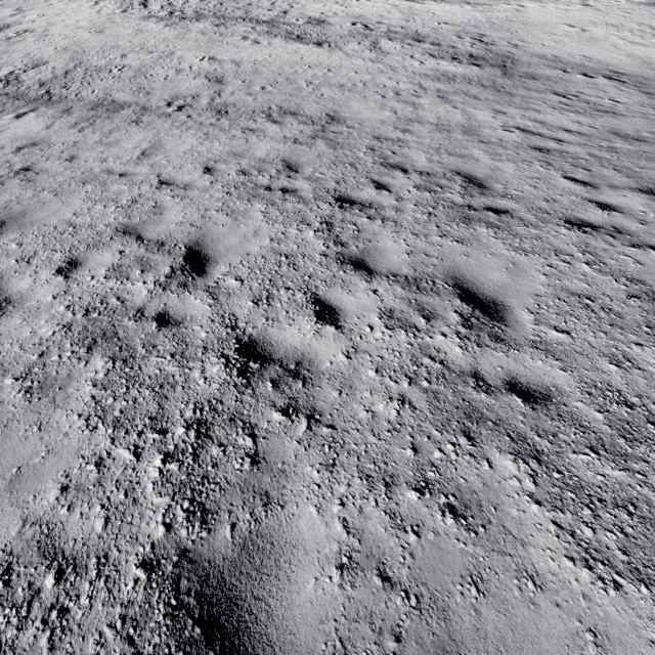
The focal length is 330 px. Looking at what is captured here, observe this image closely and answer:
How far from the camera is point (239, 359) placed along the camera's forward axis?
359 centimetres

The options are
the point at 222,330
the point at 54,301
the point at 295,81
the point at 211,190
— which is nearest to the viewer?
the point at 222,330

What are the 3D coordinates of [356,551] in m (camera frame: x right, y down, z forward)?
(0.20, 1.53, 2.24)

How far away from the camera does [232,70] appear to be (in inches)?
613

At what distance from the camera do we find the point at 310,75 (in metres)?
14.8

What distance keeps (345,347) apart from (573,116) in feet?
40.7

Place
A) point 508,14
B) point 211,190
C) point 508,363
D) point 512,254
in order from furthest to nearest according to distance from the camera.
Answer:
point 508,14 → point 211,190 → point 512,254 → point 508,363

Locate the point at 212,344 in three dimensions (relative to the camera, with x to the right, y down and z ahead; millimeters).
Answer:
(-1326, 194, 3771)

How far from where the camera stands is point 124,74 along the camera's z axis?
615 inches

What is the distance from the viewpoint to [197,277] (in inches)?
186

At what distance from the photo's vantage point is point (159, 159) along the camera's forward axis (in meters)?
8.44

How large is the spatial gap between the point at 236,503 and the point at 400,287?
10.5ft

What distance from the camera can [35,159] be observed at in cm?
873

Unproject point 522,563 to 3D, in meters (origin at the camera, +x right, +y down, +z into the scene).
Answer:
(1.29, 1.57, 2.17)

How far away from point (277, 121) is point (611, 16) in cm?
2904

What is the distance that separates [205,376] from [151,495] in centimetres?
119

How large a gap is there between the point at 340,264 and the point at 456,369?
7.61 ft

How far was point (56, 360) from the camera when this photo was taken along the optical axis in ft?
11.9

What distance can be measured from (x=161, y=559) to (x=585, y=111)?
1568cm

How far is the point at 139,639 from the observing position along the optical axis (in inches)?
76.2

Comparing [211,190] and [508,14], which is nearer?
[211,190]

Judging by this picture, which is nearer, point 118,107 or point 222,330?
point 222,330
